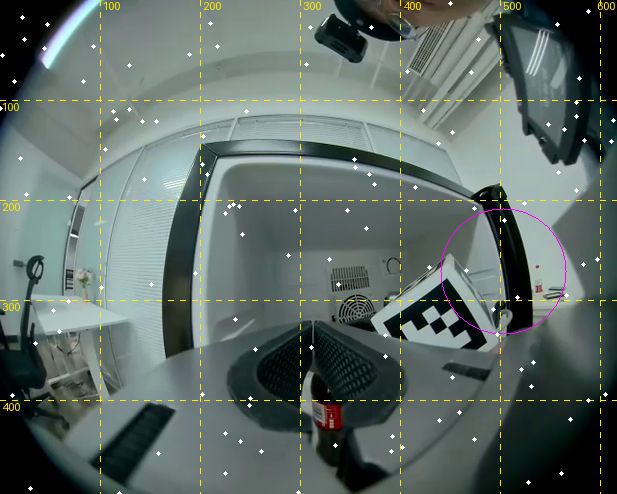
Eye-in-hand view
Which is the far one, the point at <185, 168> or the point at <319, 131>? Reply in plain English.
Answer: My answer is the point at <319, 131>.
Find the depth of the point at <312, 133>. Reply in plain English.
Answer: Roughly 37.6 in from the viewpoint.
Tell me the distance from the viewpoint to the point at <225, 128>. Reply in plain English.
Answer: 34.6 in.
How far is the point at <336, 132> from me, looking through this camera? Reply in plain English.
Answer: About 38.9 in from the camera.
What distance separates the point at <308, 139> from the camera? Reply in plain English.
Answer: 36.8 in or so.
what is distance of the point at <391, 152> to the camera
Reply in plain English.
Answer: 39.8 in from the camera.
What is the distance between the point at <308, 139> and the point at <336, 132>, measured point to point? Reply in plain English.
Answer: Roughly 10.4 in.
